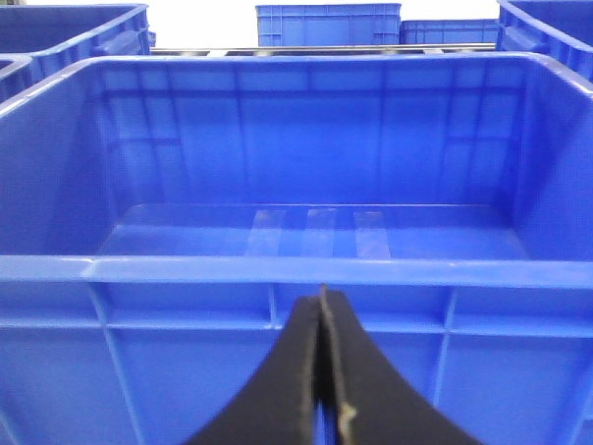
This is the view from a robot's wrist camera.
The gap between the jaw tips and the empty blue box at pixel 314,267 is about 3 inches.
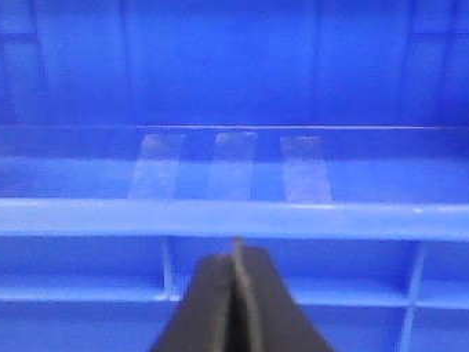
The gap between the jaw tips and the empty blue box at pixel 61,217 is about 3 inches.
